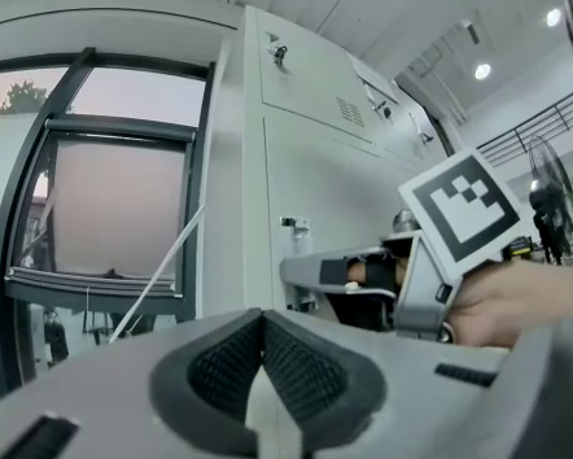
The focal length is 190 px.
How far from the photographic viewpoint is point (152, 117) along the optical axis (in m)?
0.897

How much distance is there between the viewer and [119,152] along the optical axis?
767 millimetres

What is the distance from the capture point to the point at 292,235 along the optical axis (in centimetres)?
22.1

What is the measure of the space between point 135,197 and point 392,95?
1197mm

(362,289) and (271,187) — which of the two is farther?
(271,187)

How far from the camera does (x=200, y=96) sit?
42.75 inches

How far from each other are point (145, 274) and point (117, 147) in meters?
0.695

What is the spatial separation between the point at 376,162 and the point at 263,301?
331 millimetres

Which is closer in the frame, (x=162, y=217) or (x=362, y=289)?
(x=362, y=289)

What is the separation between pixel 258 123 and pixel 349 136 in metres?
0.187

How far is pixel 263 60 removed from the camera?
0.286m

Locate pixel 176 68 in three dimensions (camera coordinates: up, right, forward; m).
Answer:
(1.148, -0.758, 0.992)

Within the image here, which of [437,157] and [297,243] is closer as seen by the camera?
[297,243]

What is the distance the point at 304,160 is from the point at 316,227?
0.096 metres

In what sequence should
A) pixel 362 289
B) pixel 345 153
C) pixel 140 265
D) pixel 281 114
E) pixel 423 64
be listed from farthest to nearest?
pixel 423 64, pixel 140 265, pixel 345 153, pixel 281 114, pixel 362 289

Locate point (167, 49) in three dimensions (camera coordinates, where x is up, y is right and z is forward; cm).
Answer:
(122.0, -78.0, 86.6)

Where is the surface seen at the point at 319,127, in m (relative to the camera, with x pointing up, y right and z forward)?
(0.168, 0.058, 0.300)

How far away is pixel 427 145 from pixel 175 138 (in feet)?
3.700

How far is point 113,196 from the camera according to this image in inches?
29.37

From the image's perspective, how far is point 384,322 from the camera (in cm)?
16.1

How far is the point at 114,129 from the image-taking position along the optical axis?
2.251ft

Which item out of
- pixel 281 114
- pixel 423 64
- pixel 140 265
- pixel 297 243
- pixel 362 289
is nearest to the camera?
pixel 362 289

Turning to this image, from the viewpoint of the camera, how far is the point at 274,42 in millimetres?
323
